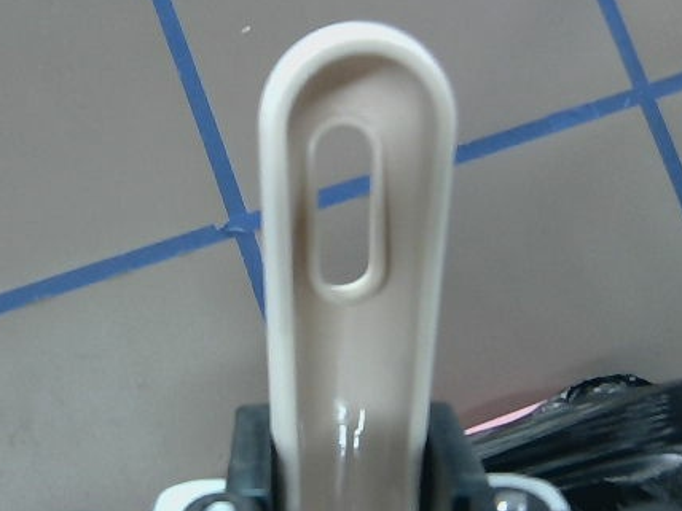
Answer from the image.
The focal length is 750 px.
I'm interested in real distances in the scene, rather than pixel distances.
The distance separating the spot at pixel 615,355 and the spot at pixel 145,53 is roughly 292 mm.
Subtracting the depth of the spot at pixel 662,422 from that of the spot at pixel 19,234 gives 73 mm.
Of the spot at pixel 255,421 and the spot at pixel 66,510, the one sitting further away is the spot at pixel 66,510.
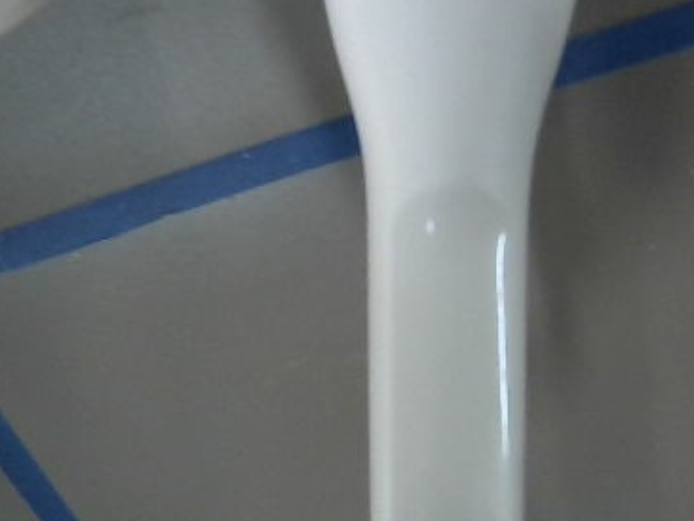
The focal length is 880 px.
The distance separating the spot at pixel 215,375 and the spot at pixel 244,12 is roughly 93 mm.
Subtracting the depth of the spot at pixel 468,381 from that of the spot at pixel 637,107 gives 63 mm.
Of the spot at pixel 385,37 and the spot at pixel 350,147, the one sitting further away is the spot at pixel 350,147.
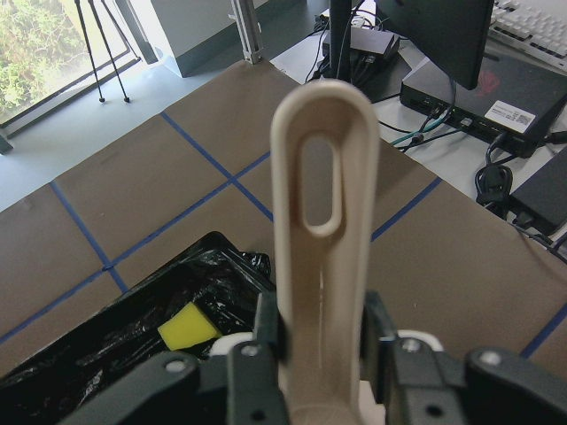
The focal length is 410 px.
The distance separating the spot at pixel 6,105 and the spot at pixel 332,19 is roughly 1860 mm.
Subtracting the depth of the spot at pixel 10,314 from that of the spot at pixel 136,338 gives -84 mm.
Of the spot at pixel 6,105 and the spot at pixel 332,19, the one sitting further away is the spot at pixel 6,105.
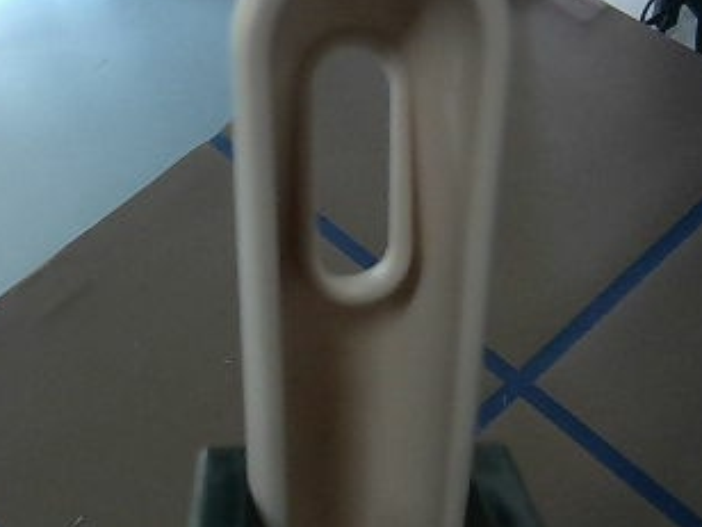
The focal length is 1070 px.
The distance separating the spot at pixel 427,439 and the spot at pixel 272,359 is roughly 26 mm.
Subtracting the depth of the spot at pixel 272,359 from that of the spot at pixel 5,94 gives 1609 mm.
